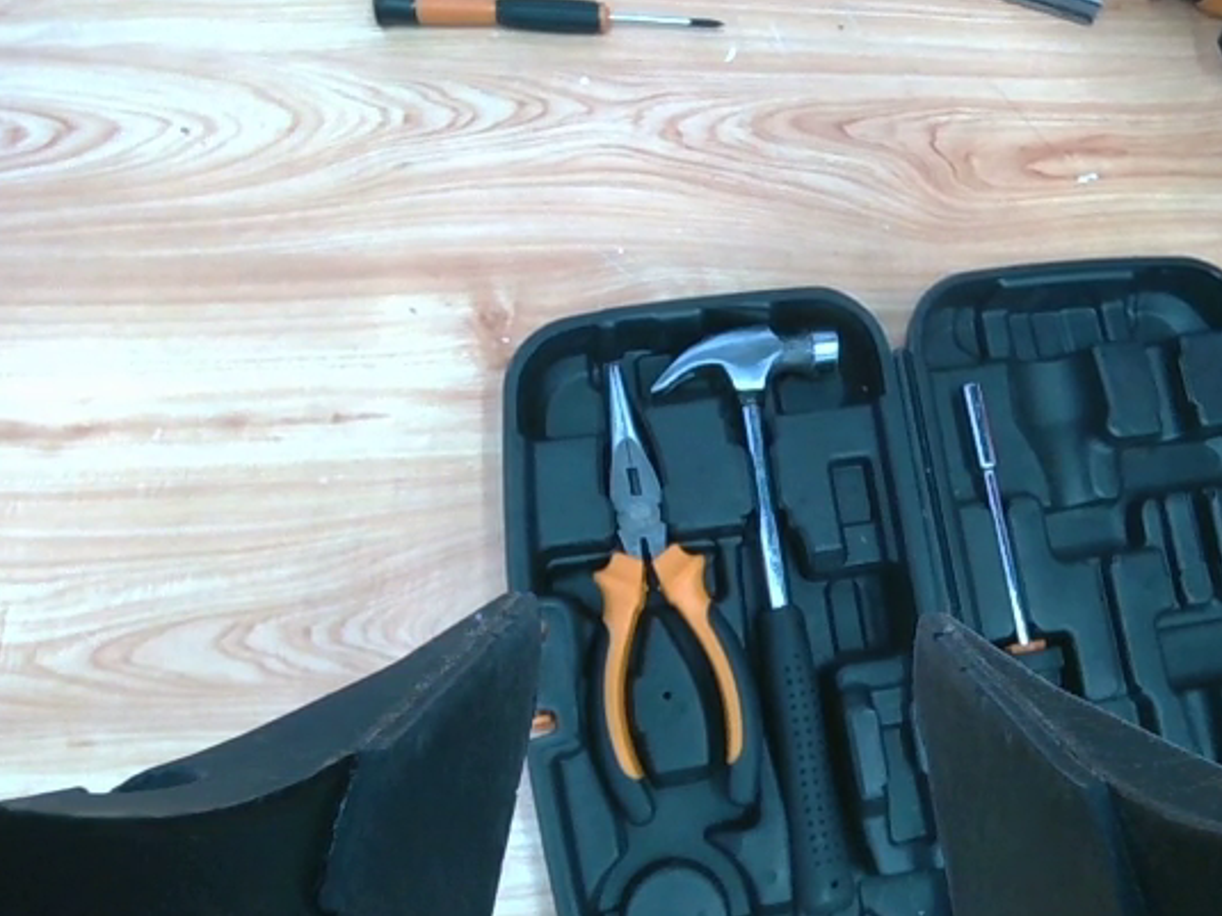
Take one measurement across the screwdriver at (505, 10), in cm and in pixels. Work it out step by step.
True span ≈ 14.0 cm
Endpoints: (372, 5), (712, 18)
Span in pixels = sqrt((712 - 372)^2 + (18 - 5)^2) = 340 px
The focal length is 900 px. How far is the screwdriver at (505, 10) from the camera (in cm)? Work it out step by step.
Depth = focal length * true span / span in pixels = 900 * 14.0 / 340 = 37.1 cm
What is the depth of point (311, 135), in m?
0.357
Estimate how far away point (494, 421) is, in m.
0.345
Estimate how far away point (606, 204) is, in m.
0.366
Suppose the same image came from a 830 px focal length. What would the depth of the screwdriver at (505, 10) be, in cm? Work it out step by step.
Depth = focal length * true span / span in pixels = 830 * 14.0 / 340 = 34.2 cm
